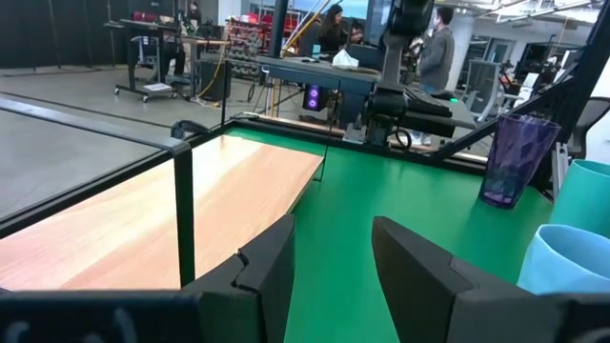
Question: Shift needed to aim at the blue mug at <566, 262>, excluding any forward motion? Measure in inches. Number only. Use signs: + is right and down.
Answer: [7.7, 3.7]

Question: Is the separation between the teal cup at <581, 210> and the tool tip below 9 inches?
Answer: no

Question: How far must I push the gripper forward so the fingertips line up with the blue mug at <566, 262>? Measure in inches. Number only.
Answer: 4.2

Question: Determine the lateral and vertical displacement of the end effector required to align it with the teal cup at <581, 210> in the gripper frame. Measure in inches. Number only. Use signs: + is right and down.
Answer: [12.6, 4.4]

